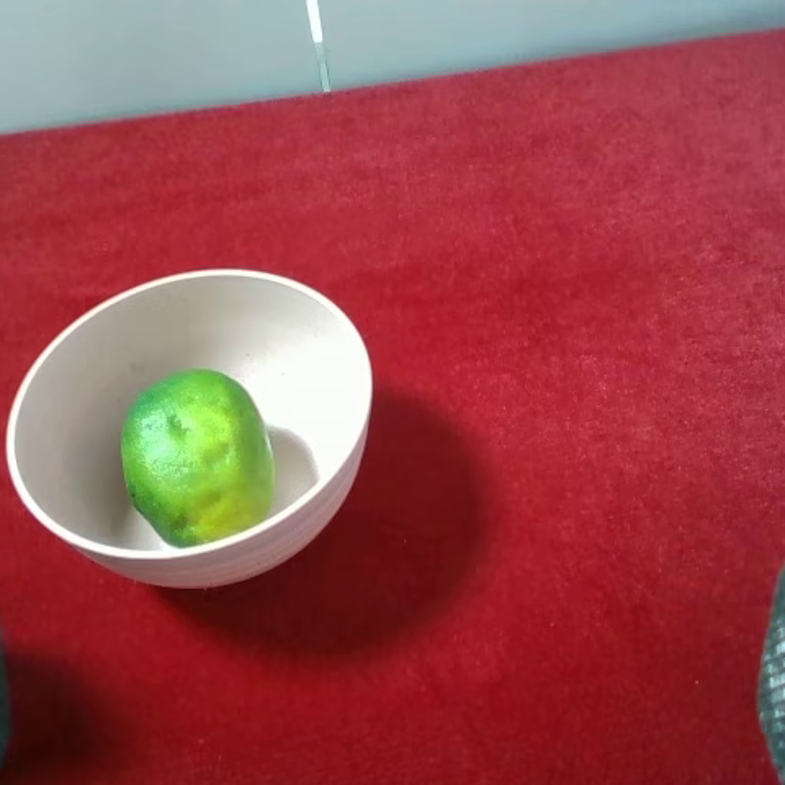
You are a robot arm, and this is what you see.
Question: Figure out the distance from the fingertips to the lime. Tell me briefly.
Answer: 11.4 inches, roughly.

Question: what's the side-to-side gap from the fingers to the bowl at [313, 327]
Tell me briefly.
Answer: Should be 0.3 inches to the left.

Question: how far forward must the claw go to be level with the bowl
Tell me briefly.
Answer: Something like 12.6 inches.

